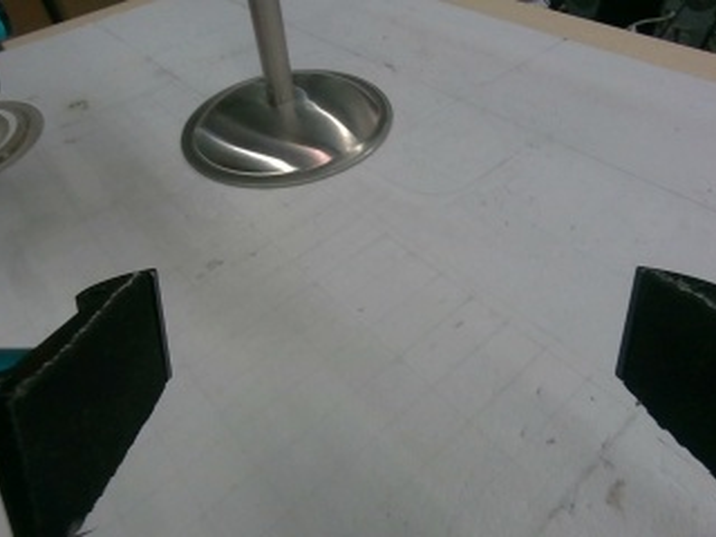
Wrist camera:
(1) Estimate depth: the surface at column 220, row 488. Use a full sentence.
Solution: In camera coordinates, the surface at column 220, row 488 has a depth of 0.175 m.
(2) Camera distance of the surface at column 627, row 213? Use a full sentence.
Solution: The depth at the surface at column 627, row 213 is 0.259 m.
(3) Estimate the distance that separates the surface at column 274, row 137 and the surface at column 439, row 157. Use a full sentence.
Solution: The actual distance between the surface at column 274, row 137 and the surface at column 439, row 157 is close to 0.108 m.
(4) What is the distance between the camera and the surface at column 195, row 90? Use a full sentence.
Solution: By my estimate, the surface at column 195, row 90 is 0.384 m from the camera.
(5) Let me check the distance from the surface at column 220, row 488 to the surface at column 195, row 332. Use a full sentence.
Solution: Going straight from the surface at column 220, row 488 to the surface at column 195, row 332 covers 0.074 m.
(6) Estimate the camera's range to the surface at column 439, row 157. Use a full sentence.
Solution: In this image, the depth of the surface at column 439, row 157 is roughly 0.301 m.
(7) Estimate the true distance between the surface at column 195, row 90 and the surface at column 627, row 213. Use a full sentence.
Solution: The Euclidean distance from the surface at column 195, row 90 to the surface at column 627, row 213 measures 0.320 m.
